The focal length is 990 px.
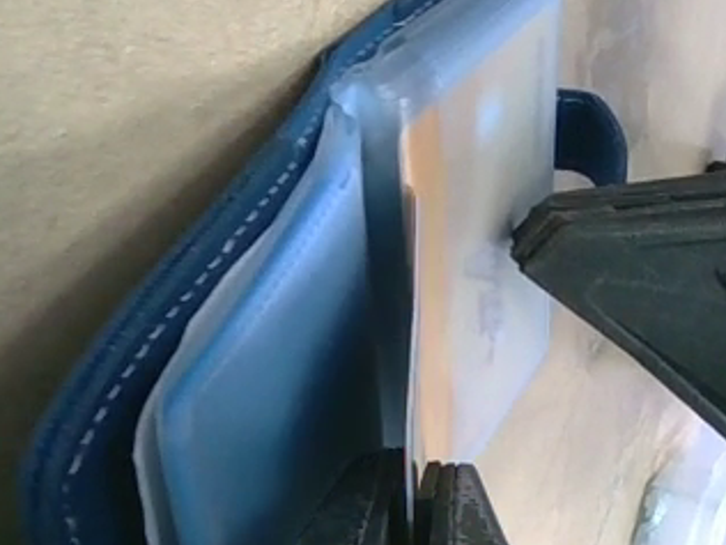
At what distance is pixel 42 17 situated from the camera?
0.325 feet

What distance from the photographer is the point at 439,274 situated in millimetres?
165

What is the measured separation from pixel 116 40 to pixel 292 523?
0.06 meters

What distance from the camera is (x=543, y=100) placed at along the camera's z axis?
18.9cm

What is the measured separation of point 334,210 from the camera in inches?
5.07

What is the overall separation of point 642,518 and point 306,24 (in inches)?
20.18

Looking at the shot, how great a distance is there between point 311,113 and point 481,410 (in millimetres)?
88

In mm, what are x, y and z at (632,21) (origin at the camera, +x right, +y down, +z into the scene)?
(81, -74, 290)

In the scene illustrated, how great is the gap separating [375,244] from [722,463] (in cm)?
53.8

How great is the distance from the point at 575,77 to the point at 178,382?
0.18m

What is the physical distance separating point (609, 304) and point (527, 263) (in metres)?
0.02

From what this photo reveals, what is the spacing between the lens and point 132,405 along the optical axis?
0.310 feet

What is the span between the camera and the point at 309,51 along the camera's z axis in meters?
0.14

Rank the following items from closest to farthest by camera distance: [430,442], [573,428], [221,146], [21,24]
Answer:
[21,24] < [221,146] < [430,442] < [573,428]

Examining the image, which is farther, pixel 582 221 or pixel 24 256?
pixel 582 221

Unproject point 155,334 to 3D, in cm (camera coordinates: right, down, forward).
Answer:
(-2.0, 0.6, 9.9)

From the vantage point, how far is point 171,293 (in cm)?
10.3

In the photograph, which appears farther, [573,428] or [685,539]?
[685,539]

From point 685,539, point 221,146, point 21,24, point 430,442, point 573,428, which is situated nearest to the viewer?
point 21,24

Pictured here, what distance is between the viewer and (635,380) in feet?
1.47

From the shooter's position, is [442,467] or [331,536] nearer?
[331,536]

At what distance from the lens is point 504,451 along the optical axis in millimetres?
279

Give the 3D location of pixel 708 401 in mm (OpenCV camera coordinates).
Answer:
(70, 26, 192)
